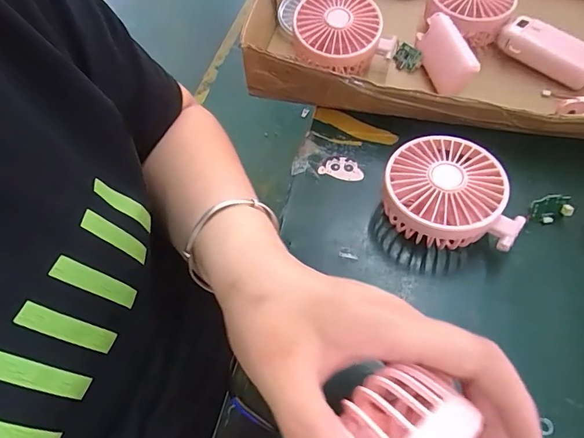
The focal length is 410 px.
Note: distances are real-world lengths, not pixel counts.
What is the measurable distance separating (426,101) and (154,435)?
1.095 ft

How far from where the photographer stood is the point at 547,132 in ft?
1.199

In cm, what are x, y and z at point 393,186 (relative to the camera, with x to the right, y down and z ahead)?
(7.6, -2.5, 31.3)

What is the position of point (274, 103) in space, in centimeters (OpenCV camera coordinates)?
(-6.3, -41.3, 148.5)

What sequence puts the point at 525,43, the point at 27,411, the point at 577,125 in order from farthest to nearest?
the point at 525,43 → the point at 577,125 → the point at 27,411

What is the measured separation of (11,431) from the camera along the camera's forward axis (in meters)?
0.185

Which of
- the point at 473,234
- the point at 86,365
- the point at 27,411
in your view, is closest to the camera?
the point at 27,411

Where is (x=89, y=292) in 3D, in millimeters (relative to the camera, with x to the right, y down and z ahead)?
(-104, 38, 212)

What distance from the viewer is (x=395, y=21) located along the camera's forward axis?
1.749ft

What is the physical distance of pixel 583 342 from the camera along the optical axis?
0.917 ft

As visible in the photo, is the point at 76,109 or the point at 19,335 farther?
the point at 76,109

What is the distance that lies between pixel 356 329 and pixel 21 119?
18.1 centimetres

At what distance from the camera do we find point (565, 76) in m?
0.395

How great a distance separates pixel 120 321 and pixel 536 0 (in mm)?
568

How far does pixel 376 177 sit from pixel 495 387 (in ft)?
0.729

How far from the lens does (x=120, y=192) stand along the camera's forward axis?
23.9cm

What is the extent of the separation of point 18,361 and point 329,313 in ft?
0.475

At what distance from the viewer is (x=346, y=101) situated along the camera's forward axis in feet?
1.279

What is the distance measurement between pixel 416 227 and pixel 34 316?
24.0 centimetres

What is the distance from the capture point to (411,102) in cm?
36.4

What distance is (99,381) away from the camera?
220 mm

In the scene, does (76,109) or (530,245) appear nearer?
(76,109)

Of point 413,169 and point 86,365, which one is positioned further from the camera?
point 413,169
